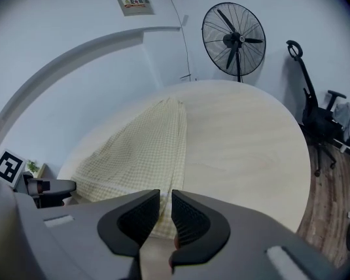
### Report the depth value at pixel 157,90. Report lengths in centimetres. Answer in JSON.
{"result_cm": 71.5}

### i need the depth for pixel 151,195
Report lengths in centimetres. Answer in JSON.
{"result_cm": 8.8}

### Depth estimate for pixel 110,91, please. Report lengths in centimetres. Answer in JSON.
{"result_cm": 87.5}

